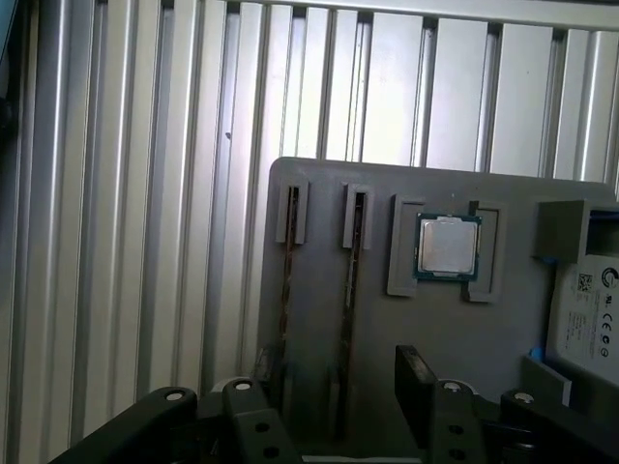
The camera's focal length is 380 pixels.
Q: How far back from the lens is the ribbed metal table near (146, 193) in centimeters?
A: 22.7
Q: For this image, determine the depth of the processor chip near (447, 245). Answer in centimeters.
A: 21.1
Q: How far off is point (458, 54) from whoever took this picture in centimeters?
A: 22.3
